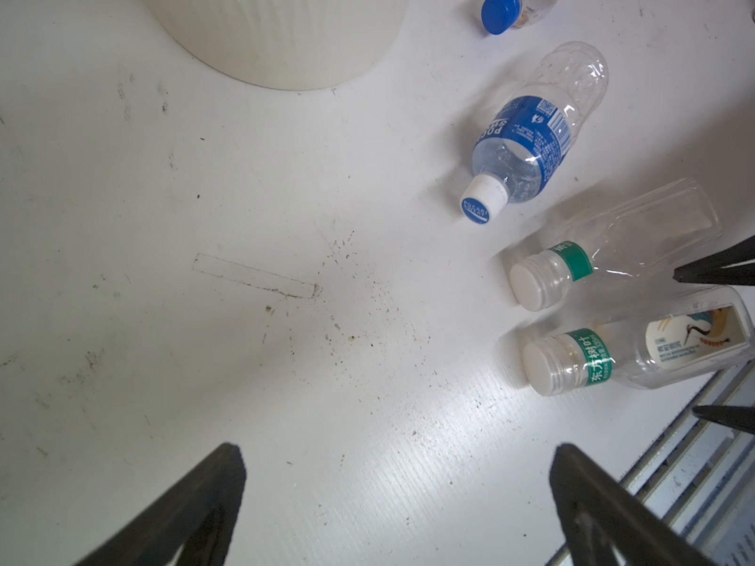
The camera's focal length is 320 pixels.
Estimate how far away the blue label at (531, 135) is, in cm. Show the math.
Real size ≈ 5.7 cm
Edges: (500, 111), (562, 159)
Size in pixels = √((562 - 500)² + (159 - 111)²) = 78 px
Distance from the camera = focal length · real size / size in pixels = 320 · 5.7 / 78 = 23.4 cm
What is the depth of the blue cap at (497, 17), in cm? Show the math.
Real size ≈ 3.3 cm
Edges: (481, 17), (518, 17)
Size in pixels = 518 - 481 = 37 px
Distance from the camera = focal length · real size / size in pixels = 320 · 3.3 / 37 = 28.5 cm
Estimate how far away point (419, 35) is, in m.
0.293
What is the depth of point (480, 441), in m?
0.246
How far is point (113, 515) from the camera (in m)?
0.191
